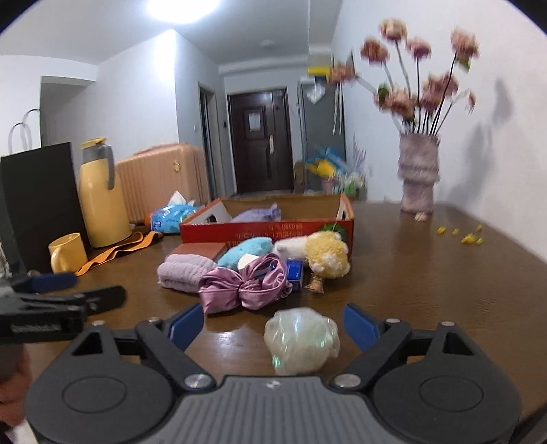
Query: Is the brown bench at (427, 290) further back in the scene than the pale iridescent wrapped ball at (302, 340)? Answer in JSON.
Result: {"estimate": true}
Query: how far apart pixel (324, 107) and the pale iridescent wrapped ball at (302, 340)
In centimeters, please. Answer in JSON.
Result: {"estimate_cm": 318.5}
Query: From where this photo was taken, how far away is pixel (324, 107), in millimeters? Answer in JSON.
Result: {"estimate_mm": 2765}
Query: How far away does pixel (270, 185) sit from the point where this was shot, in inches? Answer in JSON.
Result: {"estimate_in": 193.9}
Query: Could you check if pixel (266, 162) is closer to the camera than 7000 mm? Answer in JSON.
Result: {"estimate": true}
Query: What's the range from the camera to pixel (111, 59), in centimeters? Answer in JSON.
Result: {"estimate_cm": 220.8}
